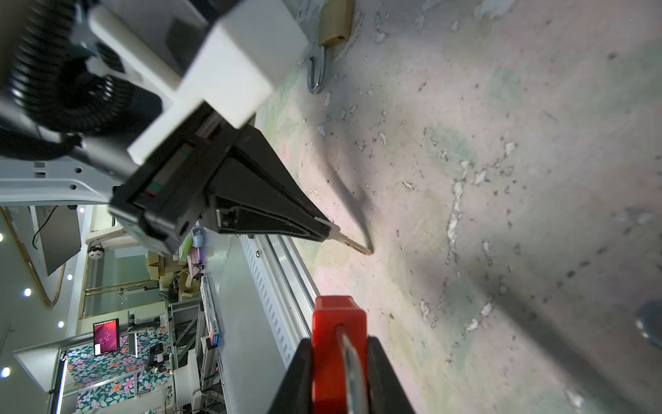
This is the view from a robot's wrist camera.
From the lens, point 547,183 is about 9.6 centimeters away.
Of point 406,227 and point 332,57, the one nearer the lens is point 406,227.
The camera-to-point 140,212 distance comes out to 10.3 centimeters.
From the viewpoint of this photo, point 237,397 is 50.5 centimeters away.
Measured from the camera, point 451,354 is 13.1 centimeters away.
